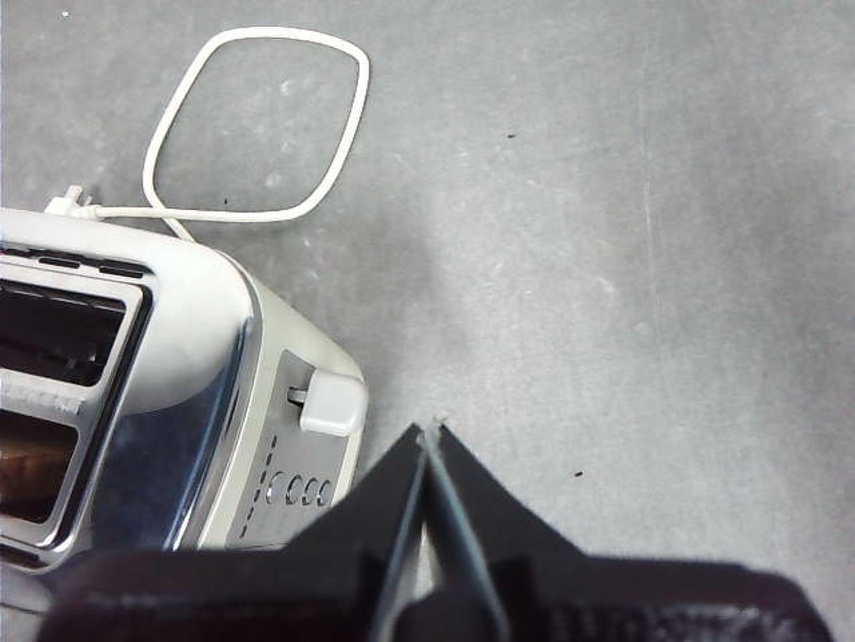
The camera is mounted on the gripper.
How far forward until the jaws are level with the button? Roughly 6.2 inches
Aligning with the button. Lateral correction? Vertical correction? Left: 2.4 inches, down: 5.3 inches
